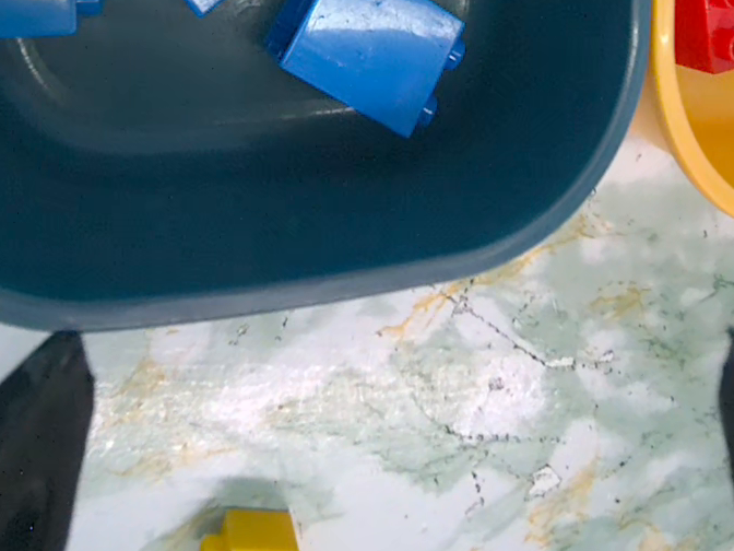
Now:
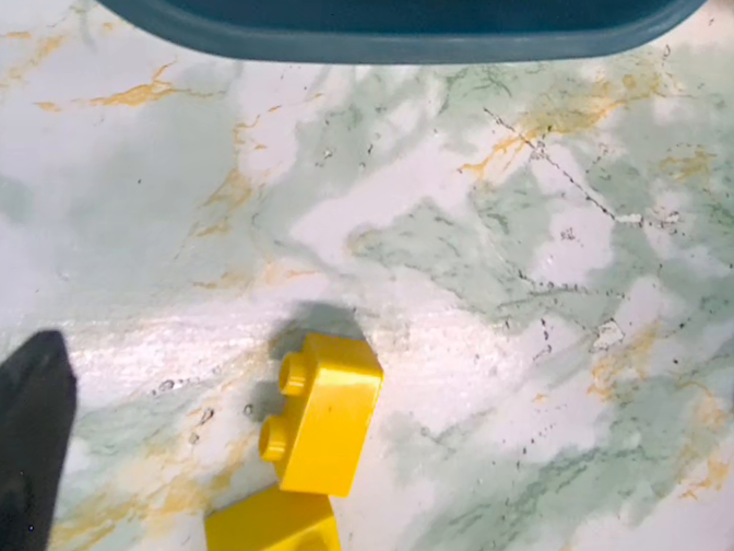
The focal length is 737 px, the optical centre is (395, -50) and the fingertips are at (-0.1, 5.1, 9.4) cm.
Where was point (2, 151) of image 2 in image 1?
out of view
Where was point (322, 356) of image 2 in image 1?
[235, 541]
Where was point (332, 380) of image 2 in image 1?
out of view
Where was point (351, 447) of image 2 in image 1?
out of view
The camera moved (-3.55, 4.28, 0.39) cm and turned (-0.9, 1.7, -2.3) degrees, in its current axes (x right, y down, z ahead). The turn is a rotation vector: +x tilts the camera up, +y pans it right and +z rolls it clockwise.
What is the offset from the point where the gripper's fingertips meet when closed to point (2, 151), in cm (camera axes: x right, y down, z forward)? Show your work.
Same point in image 1: out of view, so can't triangulate
Depth ≈ 17.6 cm
Right of the camera ≈ -9.5 cm
Down from the camera ≈ 4.5 cm
Offset = (right, down, depth) - fingertips = (-9.5, 4.5, 17.6) - (-0.1, 5.1, 9.4) = (-9.4, -0.6, 8.2) cm
Between the fingers? no
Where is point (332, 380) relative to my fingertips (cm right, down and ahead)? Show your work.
Same point in image 1: out of view, so can't triangulate
Depth ≈ 19.2 cm
Right of the camera ≈ -1.7 cm
Down from the camera ≈ 10.5 cm
Offset = (right, down, depth) - fingertips = (-1.7, 10.5, 19.2) - (-0.1, 5.1, 9.4) = (-1.6, 5.4, 9.8) cm
Between the fingers? no
